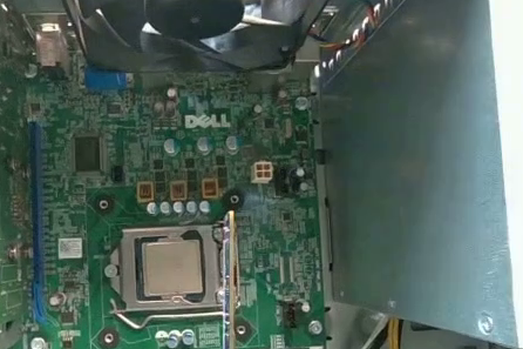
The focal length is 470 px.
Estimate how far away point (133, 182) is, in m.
0.27
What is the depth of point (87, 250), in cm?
26.2
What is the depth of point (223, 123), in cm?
27.2
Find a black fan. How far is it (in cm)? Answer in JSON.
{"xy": [182, 7], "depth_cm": 16.5}
